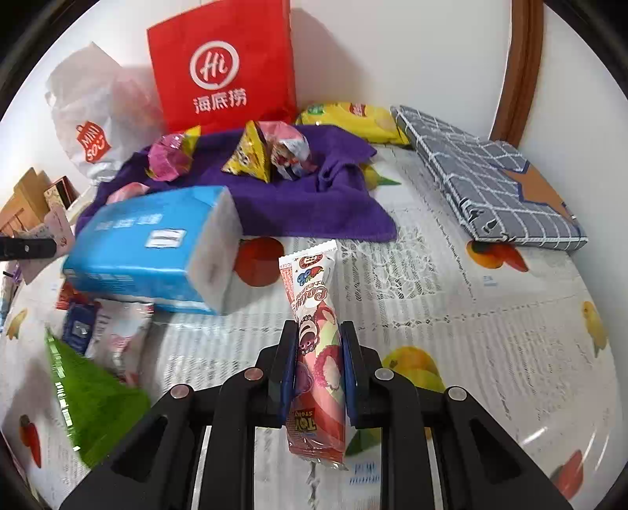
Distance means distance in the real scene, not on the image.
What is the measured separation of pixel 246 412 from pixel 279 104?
376 mm

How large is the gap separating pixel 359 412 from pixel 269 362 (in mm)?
39

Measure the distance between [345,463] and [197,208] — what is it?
0.176m

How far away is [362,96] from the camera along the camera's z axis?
378 mm

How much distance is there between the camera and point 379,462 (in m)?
0.093

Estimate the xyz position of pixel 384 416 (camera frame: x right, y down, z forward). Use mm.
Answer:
(21, 47, 64)

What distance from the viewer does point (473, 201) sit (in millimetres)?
198

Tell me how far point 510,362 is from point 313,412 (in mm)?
146

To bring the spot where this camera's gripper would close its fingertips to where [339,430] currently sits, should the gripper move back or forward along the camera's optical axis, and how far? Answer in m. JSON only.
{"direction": "back", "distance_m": 0.052}

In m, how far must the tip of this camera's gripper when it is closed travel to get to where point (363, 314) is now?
0.042

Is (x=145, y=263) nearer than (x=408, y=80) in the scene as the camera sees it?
Yes

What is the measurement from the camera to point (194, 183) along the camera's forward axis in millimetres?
273

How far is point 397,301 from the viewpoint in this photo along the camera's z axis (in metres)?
0.163

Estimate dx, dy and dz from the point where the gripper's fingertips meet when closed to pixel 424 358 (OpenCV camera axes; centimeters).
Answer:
(6.6, 2.1, 0.7)

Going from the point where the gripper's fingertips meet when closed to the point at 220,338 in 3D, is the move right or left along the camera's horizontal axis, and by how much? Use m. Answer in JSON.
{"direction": "left", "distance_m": 0.067}

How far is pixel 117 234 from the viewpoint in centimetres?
13.0

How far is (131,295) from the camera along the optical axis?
136 mm

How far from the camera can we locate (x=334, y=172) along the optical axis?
21.1cm

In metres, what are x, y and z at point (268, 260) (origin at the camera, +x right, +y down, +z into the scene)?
(-0.041, -0.006, 0.191)

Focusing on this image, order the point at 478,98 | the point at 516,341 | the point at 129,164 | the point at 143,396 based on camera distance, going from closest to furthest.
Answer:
the point at 143,396, the point at 516,341, the point at 129,164, the point at 478,98

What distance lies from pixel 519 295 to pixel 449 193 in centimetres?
13.2

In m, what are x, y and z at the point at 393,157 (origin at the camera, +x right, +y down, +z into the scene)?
(0.108, -0.160, 0.313)

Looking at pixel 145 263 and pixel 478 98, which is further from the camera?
pixel 478 98

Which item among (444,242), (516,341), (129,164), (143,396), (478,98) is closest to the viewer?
(143,396)

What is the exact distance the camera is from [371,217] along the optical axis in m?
0.200

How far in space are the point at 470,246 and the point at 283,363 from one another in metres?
0.197
